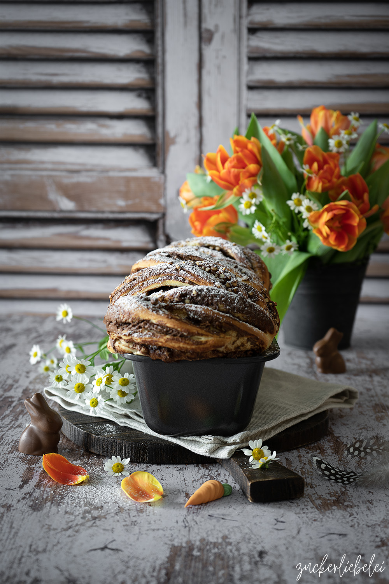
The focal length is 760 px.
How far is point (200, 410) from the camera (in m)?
0.588
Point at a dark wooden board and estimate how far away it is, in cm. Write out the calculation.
Pixel: (161, 448)
Edge pixels: (70, 438), (324, 434)
Size in pixels = sqrt((324 - 70)^2 + (438 - 434)^2) = 254 px
Physical size ≈ 20.5 cm
Distance = focal length * physical size / size in pixels = 760 * 20.5 / 254 = 61.3 cm
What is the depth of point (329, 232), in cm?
76.6
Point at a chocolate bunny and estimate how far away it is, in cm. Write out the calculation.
Pixel: (40, 428)
Edge pixels: (39, 455), (41, 394)
Size in pixels = sqrt((41 - 39)^2 + (455 - 394)^2) = 61 px
Physical size ≈ 4.9 cm
Distance = focal length * physical size / size in pixels = 760 * 4.9 / 61 = 61.0 cm
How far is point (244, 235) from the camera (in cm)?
87.6
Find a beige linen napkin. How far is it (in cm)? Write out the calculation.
Pixel: (266, 416)
Edge pixels: (49, 397), (354, 401)
Size in pixels = sqrt((354 - 49)^2 + (401 - 397)^2) = 305 px
Physical size ≈ 26.4 cm
Distance = focal length * physical size / size in pixels = 760 * 26.4 / 305 = 65.8 cm
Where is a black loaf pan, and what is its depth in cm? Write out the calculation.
Pixel: (198, 393)
Edge pixels: (141, 399), (258, 387)
Size in pixels = sqrt((258 - 141)^2 + (399 - 387)^2) = 118 px
Physical size ≈ 9.1 cm
Distance = focal length * physical size / size in pixels = 760 * 9.1 / 118 = 58.6 cm
